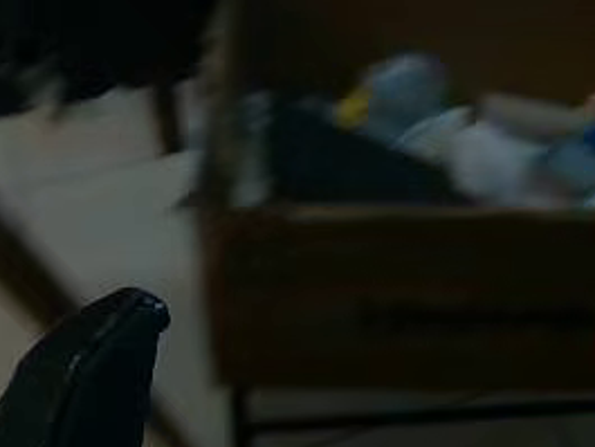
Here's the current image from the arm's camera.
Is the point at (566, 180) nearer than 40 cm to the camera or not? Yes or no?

no

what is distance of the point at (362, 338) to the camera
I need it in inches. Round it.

23 in.

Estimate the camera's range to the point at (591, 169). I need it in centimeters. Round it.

Somewhere near 67 cm.

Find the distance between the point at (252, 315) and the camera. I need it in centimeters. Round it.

I'd estimate 56 cm.

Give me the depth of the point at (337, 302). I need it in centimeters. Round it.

Somewhere near 55 cm.

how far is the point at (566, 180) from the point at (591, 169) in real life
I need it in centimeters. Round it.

Somewhere around 3 cm.

